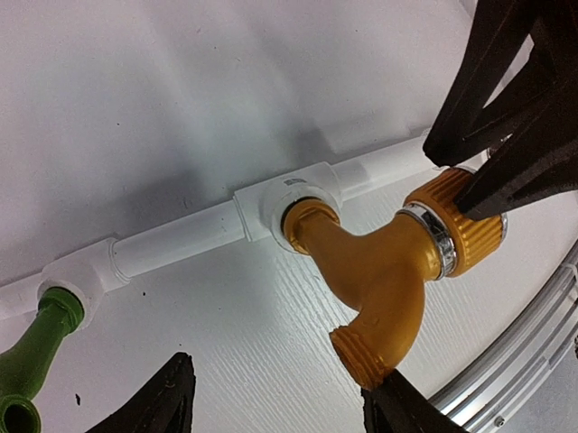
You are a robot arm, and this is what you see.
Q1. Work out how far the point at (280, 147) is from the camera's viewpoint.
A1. 218mm

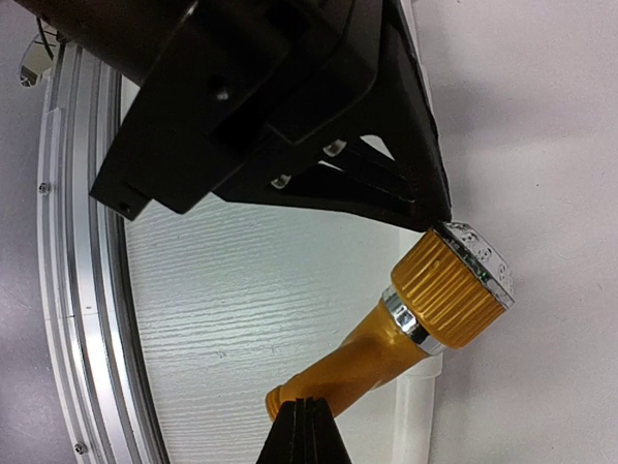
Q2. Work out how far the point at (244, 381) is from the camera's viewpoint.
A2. 242mm

